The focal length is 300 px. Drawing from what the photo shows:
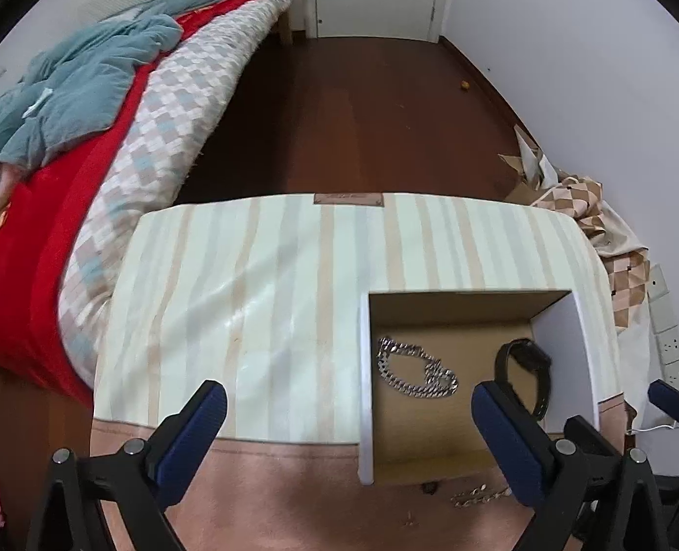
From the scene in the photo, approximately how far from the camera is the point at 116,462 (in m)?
0.051

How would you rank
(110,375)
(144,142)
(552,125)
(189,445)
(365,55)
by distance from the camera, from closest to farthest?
(189,445) < (110,375) < (144,142) < (552,125) < (365,55)

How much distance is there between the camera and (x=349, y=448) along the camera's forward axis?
201 millimetres

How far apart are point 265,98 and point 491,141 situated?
1000 mm

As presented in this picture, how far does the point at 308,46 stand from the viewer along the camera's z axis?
1.490m

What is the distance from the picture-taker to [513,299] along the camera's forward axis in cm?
19.7

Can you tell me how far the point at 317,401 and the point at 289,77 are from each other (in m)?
1.532

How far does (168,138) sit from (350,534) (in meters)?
0.534

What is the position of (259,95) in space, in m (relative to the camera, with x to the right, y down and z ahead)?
(-0.377, -0.850, 1.187)

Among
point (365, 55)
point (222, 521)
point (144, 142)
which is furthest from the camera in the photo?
point (365, 55)

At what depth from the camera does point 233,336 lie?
0.240m

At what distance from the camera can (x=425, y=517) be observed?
171 mm

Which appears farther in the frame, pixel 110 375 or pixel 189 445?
pixel 110 375

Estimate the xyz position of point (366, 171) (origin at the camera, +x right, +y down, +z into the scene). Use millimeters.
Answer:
(87, -340, 933)

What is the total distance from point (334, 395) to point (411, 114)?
3.944 feet

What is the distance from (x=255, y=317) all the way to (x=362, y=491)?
0.168m

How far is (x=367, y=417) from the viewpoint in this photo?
151 millimetres

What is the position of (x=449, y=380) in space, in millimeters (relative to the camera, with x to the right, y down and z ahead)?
(89, 84, 222)

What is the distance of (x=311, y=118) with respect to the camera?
1076 millimetres

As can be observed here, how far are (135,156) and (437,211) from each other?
0.414 meters

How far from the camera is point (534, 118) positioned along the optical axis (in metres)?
0.907

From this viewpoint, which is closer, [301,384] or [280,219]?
[301,384]

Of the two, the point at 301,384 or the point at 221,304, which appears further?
the point at 221,304
